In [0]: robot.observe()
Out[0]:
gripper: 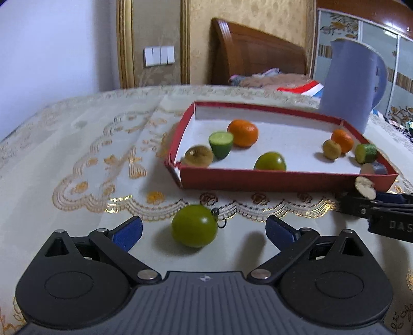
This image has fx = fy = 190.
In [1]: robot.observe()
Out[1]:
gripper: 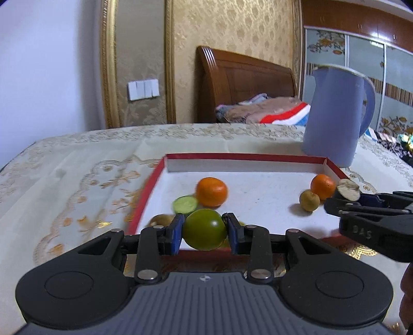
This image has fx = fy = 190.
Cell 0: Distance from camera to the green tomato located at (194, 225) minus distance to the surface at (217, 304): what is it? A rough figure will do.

Around 3 inches, I think.

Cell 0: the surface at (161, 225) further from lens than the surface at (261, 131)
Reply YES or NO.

NO

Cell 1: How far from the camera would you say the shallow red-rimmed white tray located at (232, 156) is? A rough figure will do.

The camera is 13 inches from the shallow red-rimmed white tray located at (232, 156).

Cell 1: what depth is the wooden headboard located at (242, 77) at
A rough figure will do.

54 inches or so.

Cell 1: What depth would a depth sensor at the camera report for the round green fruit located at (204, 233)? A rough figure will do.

Depth: 5 inches.

